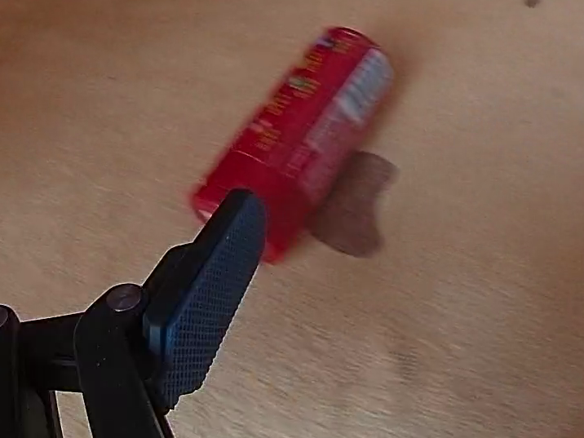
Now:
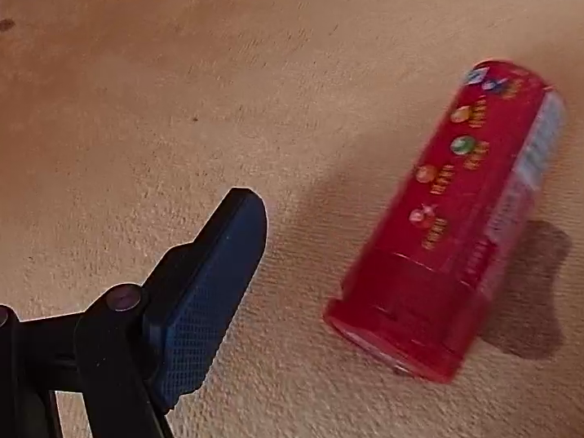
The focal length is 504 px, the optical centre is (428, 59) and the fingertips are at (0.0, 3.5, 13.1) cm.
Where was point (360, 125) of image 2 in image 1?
[237, 79]
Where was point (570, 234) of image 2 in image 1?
[395, 164]
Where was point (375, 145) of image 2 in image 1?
[246, 93]
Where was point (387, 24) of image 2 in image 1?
[266, 7]
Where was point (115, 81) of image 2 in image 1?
[51, 52]
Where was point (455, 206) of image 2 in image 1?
[288, 123]
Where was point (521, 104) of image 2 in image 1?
[349, 56]
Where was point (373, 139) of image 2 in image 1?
[245, 89]
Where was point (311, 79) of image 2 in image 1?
[204, 47]
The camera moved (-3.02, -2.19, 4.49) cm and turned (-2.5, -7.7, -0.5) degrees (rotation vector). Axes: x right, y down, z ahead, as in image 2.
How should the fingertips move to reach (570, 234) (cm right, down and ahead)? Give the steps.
In image 1: (395, 164)
Lens distortion: too large to triangulate
Estimated depth: about 14.3 cm
Right of the camera: about 4.3 cm
Down from the camera: about 5.3 cm
From the fingertips = (right, down, depth) - fingertips = (4.3, 5.3, 14.3) - (0.0, 3.5, 13.1) = (4.3, 1.8, 1.2) cm
Would the fingertips close on that exact spot? no
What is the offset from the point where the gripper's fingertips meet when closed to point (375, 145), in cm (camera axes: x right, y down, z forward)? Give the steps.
In image 1: (246, 93)
Lens distortion: small
Corrected for the turn = (246, 93) rotated by (2.5, 7.7, 0.5) degrees = (320, 69)
Disparity in y = 69 - 145 = -76 px
Pixels from centre = 69 - 59 = 10 px
Depth = (focal length * move down - pixels from centre * move ahead) / disparity = (504 * (-2.19) - 10 * 4.49) / (-76) = (-1103.76 - 44.9) / (-76) = -1148.66 / (-76) = 15.1 cm
Right of the camera = (x - centre x) * depth / focal length = (375 - 428) * 15.1 / 504 = -1.6 cm
Down from the camera = (y - centre y) * depth / focal length = (145 - 59) * 15.1 / 504 = 2.6 cm
From the fingertips = (right, down, depth) - fingertips = (-1.6, 2.6, 15.1) - (0.0, 3.5, 13.1) = (-1.6, -0.9, 2.0) cm
Would the fingertips close on that exact spot? no
